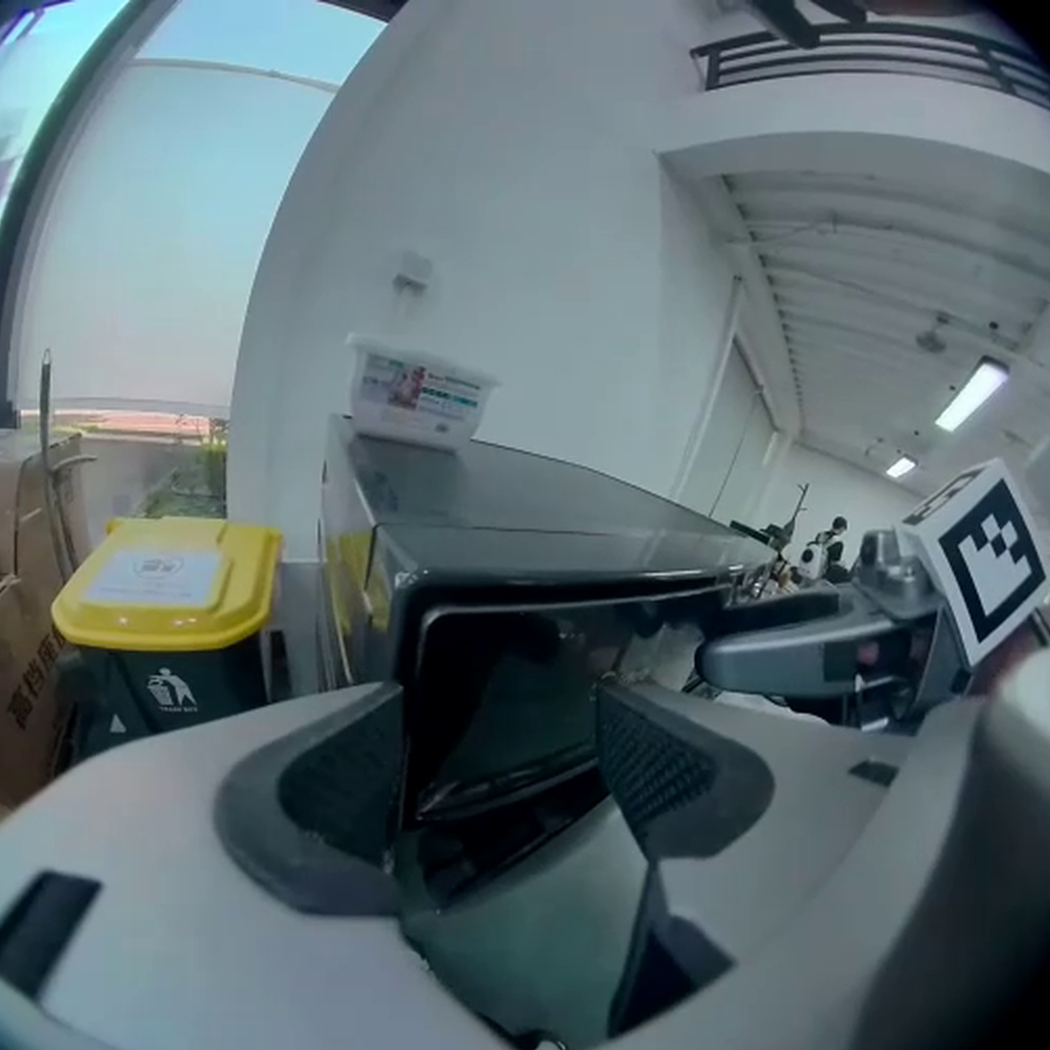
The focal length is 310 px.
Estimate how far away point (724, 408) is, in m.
2.330
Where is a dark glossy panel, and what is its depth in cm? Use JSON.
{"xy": [519, 670], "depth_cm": 10.0}
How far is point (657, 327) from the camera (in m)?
1.238
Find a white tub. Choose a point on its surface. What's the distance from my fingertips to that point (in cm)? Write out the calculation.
Where the fingertips would meet: pixel (514, 675), depth ≈ 11.0 cm
White tub: pixel (419, 394), depth ≈ 29.5 cm
Ahead = object depth − fingertip depth = 29.5 − 11.0 = 18.5 cm
Right of the fingertips ≈ -8.1 cm
Down from the fingertips ≈ -19.0 cm
Distance = √(ahead² + right² + down²) = √(18.5² + (-8.1)² + (-19.0)²) = 27.7 cm
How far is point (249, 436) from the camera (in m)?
0.619
